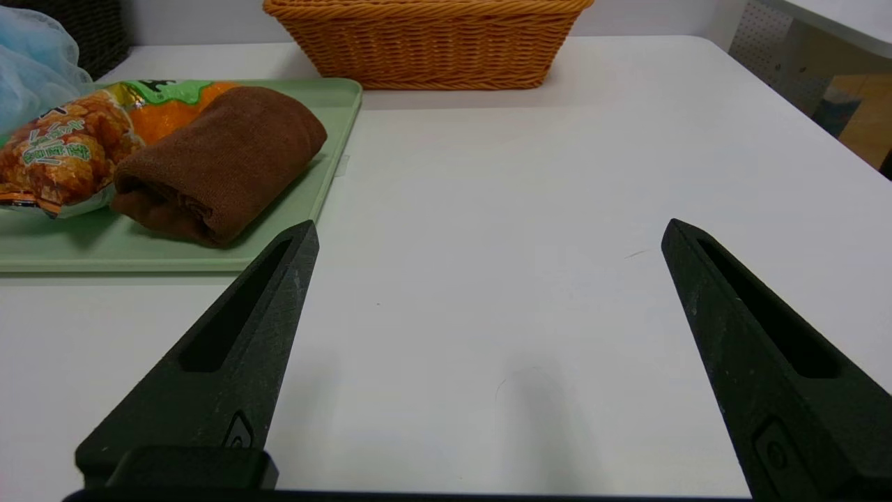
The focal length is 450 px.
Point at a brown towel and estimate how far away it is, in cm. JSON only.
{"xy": [199, 182], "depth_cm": 24.5}
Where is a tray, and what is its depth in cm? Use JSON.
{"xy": [91, 242], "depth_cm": 28.8}
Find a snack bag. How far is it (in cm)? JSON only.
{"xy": [63, 152], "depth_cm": 26.0}
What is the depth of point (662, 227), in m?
0.290
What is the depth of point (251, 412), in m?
0.078
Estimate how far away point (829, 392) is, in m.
0.068
